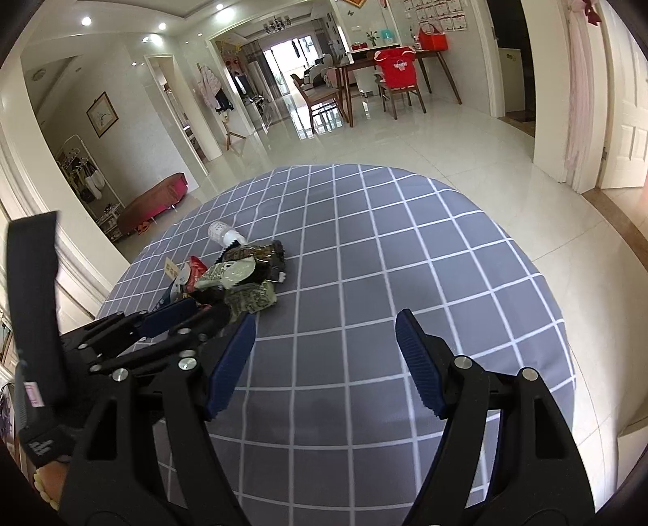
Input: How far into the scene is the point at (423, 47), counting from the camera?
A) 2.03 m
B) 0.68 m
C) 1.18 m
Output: A
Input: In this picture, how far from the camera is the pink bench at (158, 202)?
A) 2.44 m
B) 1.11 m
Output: A
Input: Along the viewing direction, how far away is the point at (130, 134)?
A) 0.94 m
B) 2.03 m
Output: B
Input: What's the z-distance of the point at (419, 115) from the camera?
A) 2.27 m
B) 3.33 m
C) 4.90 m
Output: A
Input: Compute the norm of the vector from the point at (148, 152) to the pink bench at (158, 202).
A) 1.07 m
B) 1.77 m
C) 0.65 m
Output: C
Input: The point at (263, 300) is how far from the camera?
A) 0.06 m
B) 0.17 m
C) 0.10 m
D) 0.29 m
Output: B
